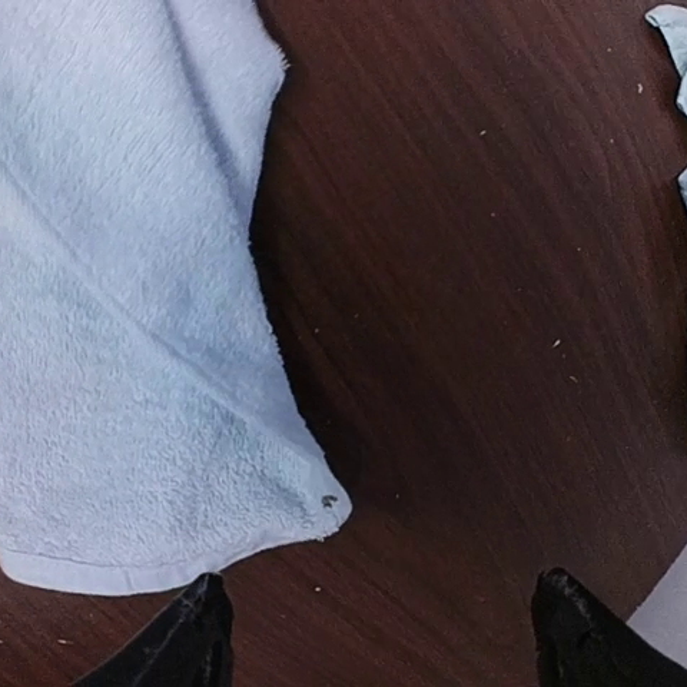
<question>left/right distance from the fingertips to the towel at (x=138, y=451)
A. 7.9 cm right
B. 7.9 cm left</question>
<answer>B. 7.9 cm left</answer>
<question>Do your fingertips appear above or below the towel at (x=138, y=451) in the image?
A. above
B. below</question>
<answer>B. below</answer>
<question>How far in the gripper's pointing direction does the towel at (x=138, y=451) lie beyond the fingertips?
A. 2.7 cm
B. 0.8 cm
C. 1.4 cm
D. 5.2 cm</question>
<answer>D. 5.2 cm</answer>
